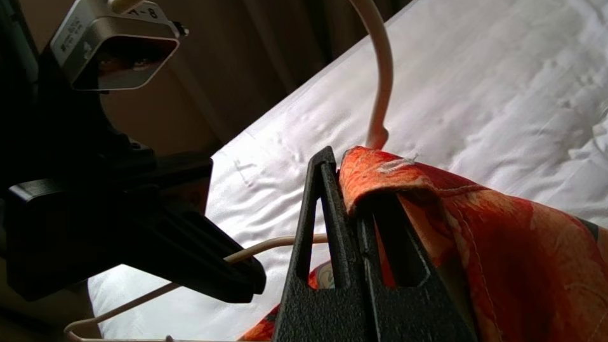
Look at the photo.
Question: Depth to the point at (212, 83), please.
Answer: ~168.8 centimeters

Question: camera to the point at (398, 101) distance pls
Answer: ~70.6 centimeters

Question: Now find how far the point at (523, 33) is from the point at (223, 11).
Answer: ~113.9 centimeters

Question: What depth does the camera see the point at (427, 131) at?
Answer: ~65.1 centimeters

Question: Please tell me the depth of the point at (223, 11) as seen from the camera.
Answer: ~154.5 centimeters

